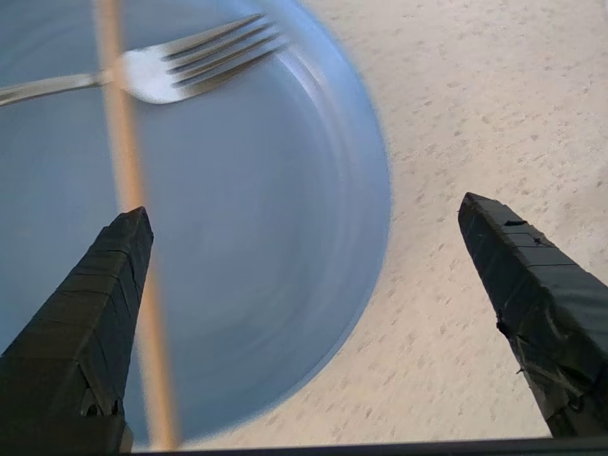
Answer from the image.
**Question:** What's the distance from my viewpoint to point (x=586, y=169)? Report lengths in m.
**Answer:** ~0.273 m

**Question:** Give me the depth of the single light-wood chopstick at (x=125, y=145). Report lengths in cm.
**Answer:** ~18.1 cm

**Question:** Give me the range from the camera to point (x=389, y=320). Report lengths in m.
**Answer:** ~0.224 m

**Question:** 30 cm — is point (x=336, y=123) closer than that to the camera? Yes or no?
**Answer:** yes

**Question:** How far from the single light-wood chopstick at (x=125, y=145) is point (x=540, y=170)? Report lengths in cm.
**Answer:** ~23.9 cm

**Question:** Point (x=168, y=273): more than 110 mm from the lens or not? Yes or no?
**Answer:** yes

